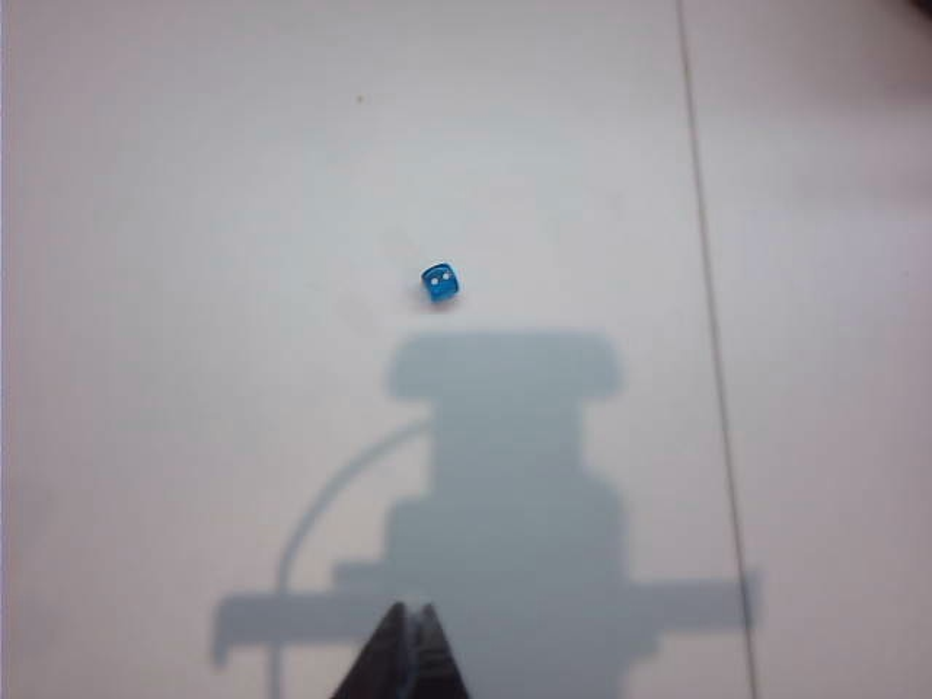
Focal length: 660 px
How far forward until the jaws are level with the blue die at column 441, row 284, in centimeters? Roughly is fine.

16 centimeters.

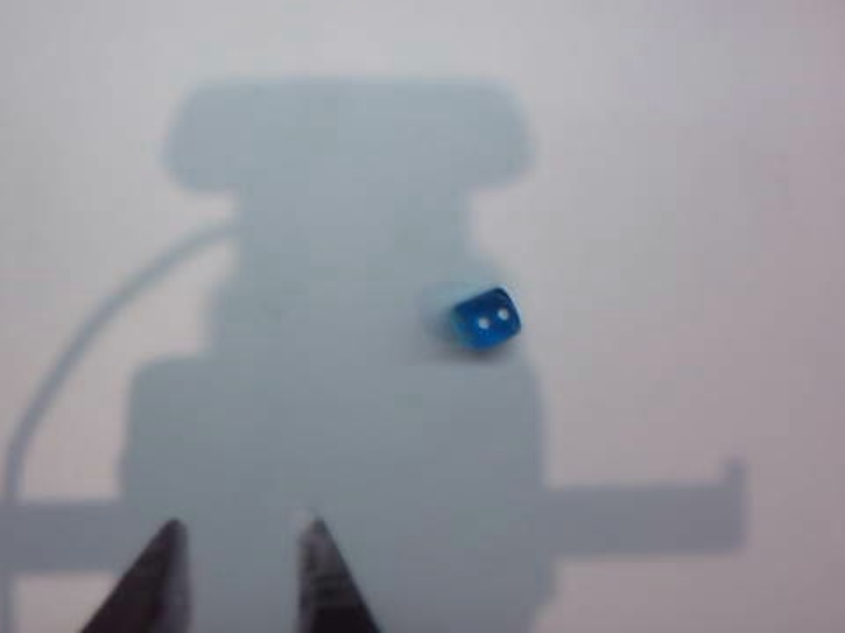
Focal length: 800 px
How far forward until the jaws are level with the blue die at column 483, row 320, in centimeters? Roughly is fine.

8 centimeters.

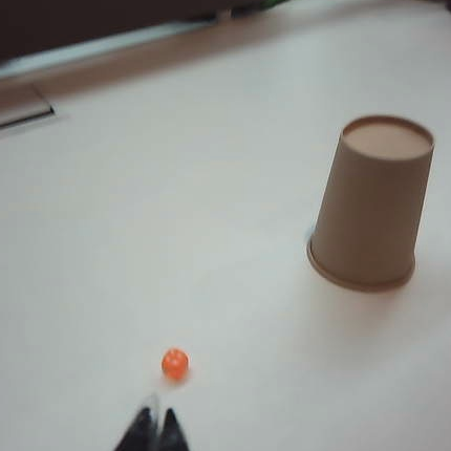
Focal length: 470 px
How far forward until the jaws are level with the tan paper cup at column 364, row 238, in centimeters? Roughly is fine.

19 centimeters.

